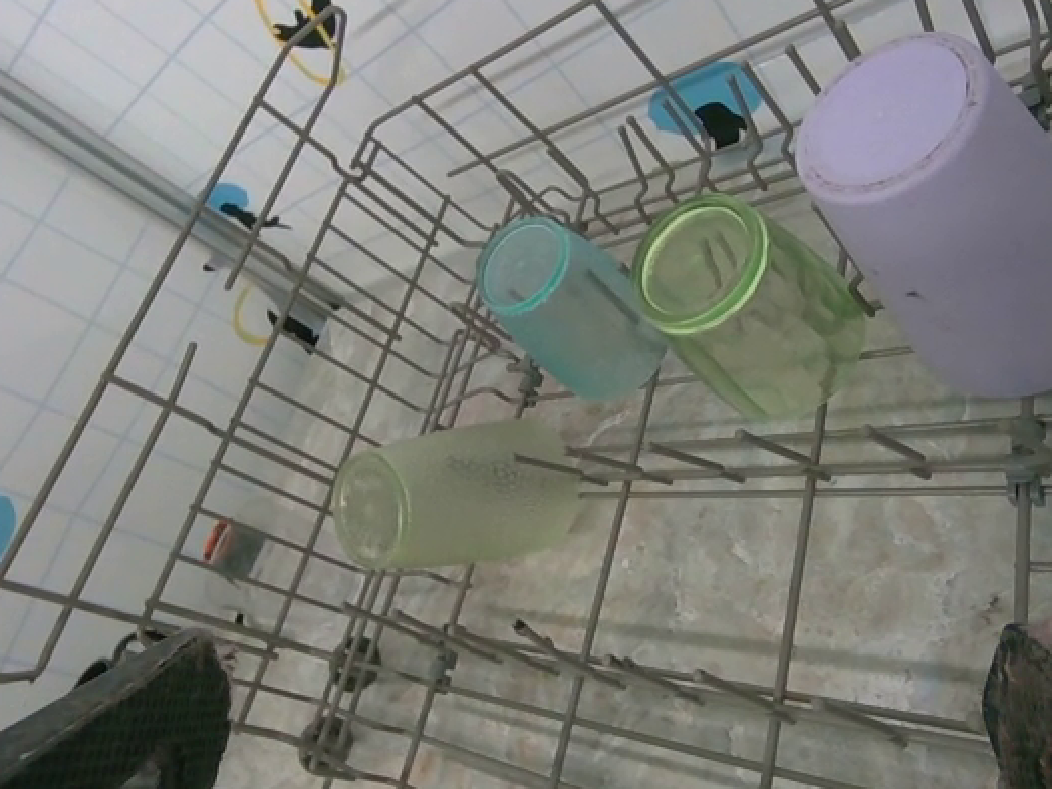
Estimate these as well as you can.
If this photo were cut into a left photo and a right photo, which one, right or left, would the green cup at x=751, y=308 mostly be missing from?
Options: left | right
left

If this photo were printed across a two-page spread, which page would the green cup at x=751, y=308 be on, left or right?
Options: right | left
right

